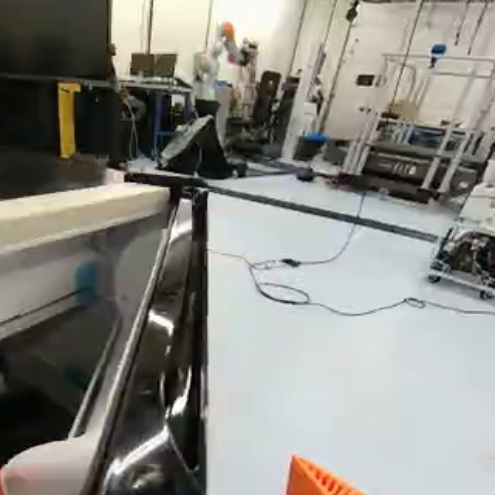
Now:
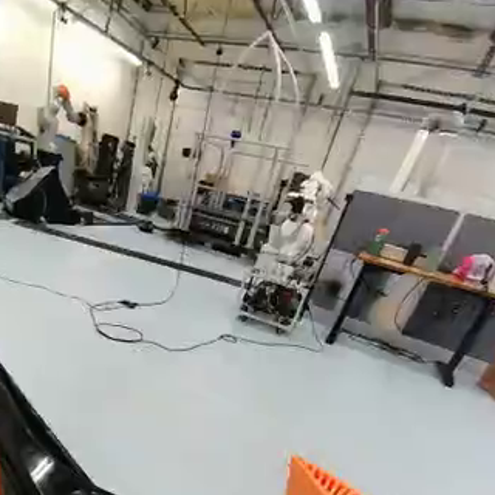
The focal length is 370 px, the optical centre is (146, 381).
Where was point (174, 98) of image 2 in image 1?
[351, 16]
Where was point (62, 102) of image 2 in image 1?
[225, 42]
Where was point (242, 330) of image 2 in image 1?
[431, 293]
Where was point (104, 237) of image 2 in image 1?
[259, 190]
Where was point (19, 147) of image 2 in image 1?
[175, 100]
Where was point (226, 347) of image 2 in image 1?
[411, 313]
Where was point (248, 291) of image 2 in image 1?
[444, 246]
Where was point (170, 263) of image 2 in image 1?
[336, 215]
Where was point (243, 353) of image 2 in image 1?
[434, 321]
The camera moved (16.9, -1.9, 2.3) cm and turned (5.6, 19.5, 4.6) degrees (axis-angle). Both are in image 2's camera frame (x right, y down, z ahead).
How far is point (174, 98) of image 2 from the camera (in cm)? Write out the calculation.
In image 1: (351, 16)
Lens distortion: too large to triangulate
Depth by eye ≈ 794.3 cm
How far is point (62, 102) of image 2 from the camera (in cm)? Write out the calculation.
In image 1: (225, 42)
Lens distortion: too large to triangulate
Depth by eye ≈ 514.2 cm
